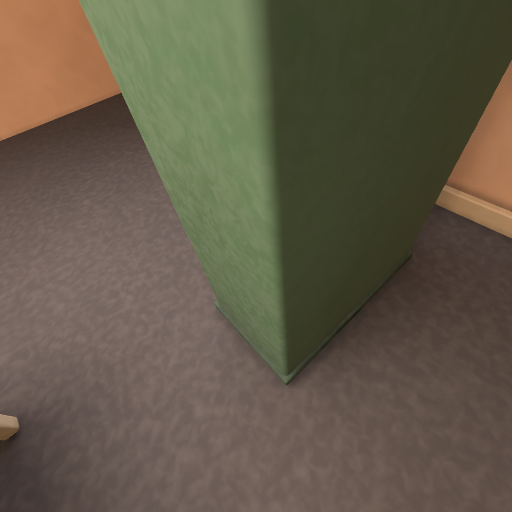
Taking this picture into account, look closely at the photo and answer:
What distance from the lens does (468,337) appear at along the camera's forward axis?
1166mm

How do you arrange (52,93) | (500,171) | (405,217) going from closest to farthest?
1. (405,217)
2. (500,171)
3. (52,93)

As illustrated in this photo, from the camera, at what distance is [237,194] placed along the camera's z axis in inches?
16.91

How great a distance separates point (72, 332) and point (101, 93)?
10.360 ft

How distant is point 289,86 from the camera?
0.278m

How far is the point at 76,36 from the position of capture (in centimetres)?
286.5

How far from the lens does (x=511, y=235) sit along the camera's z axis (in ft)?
4.703

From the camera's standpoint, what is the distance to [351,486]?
0.916 metres

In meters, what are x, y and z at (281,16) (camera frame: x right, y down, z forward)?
(0.022, -0.204, 0.230)

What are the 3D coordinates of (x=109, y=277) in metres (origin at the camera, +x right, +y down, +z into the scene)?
(-0.861, 0.126, 1.592)

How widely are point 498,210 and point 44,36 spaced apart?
412.8cm

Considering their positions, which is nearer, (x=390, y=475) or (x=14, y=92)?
(x=390, y=475)

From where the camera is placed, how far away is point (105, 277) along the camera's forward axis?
1.595m

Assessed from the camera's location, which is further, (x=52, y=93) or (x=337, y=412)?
(x=52, y=93)

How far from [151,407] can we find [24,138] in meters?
3.290

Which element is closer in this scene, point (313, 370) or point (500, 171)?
point (313, 370)

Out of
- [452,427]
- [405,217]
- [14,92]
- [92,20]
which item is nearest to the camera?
[92,20]

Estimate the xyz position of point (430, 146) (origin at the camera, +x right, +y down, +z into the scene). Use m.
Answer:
(0.438, -0.275, 0.679)

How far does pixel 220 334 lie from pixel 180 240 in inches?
27.56

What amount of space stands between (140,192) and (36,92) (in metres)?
2.108

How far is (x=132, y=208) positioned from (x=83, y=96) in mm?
2258

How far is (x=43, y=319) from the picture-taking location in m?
1.464

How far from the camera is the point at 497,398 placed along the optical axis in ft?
3.352
